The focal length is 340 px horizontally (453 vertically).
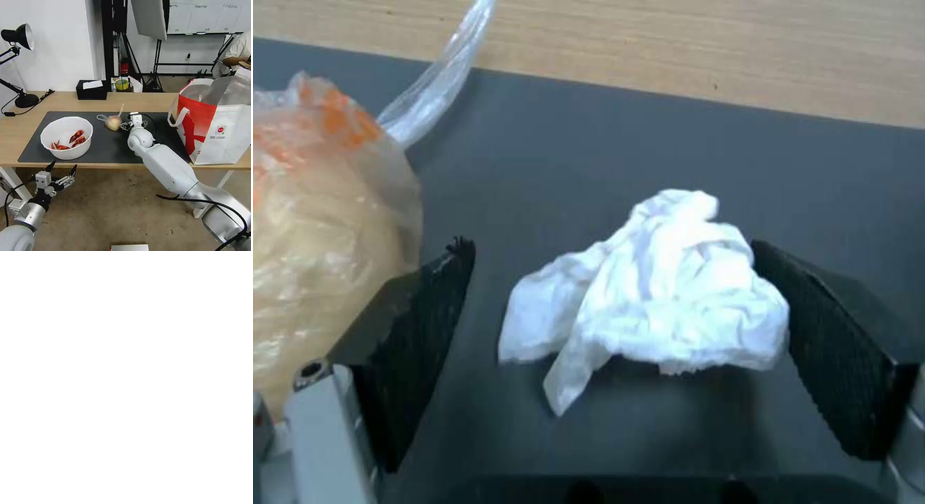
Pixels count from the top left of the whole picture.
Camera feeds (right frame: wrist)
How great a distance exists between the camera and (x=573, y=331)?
0.312 ft

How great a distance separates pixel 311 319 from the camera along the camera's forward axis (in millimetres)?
83

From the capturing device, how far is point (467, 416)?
106mm

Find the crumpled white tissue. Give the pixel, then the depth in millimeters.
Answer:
(663, 297), 90 millimeters

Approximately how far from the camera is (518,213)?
15.1cm

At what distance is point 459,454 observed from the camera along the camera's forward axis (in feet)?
0.329

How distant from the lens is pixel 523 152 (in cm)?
17.2

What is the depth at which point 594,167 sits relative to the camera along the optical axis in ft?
0.558

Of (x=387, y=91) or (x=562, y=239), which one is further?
(x=387, y=91)

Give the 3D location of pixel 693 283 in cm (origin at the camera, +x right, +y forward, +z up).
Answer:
(2.8, 9.0, -0.7)

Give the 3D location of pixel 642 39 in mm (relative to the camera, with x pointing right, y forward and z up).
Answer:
(39, 244, 114)

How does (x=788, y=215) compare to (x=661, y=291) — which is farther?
(x=788, y=215)

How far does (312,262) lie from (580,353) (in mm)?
69

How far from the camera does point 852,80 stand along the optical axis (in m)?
0.251

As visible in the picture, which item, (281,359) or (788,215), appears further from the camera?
(788,215)

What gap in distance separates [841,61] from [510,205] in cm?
27.7

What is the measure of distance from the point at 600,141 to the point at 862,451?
14.1 cm

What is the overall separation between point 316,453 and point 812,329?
114mm
